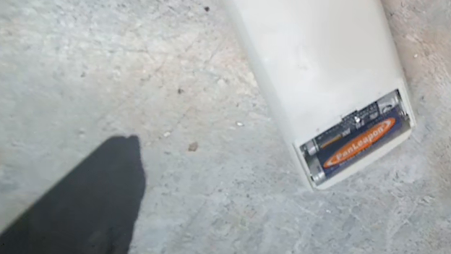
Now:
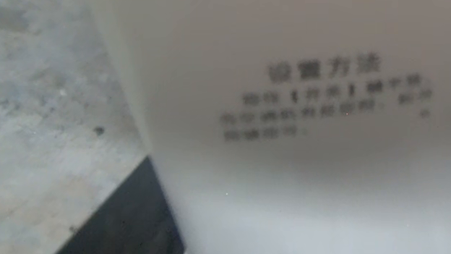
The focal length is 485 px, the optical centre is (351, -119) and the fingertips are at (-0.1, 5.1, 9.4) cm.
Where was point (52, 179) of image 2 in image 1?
[176, 48]
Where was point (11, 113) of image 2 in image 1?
out of view
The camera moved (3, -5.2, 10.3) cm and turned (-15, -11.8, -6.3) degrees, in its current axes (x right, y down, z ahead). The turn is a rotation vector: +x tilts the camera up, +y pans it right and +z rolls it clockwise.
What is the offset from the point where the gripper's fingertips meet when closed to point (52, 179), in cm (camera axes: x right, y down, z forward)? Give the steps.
Same point in image 1: (176, 48)
Lens distortion: small
Without the rotation = (176, 48) rotated by (15, 11.8, 6.3) degrees = (279, -103)
Disparity in y = -103 − 179 = -282 px
Pixels from centre = -103 − (-119) = 16 px
Depth = (focal length × move down − pixels from centre × move ahead) ÷ disparity = (485 × (-5.2) − 16 × 10.3) ÷ (-282) = (-2522 − 164.8) ÷ (-282) = -2686.8 ÷ (-282) = 9.5 cm
Right of the camera ≈ -5.9 cm
Down from the camera ≈ 5.4 cm
Offset = (right, down, depth) − fingertips = (-5.9, 5.4, 9.5) − (-0.1, 5.1, 9.4) = (-5.8, 0.3, 0.1) cm
Is that point where the fingertips would close? no
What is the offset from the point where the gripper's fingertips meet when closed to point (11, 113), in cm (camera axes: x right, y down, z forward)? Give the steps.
Same point in image 1: out of view, so can't triangulate
Estimated depth ≈ 8.6 cm
Right of the camera ≈ -6.0 cm
Down from the camera ≈ 3.8 cm
Offset = (right, down, depth) − fingertips = (-6.0, 3.8, 8.6) − (-0.1, 5.1, 9.4) = (-5.9, -1.3, -0.8) cm
Is that point where the fingertips would close? no
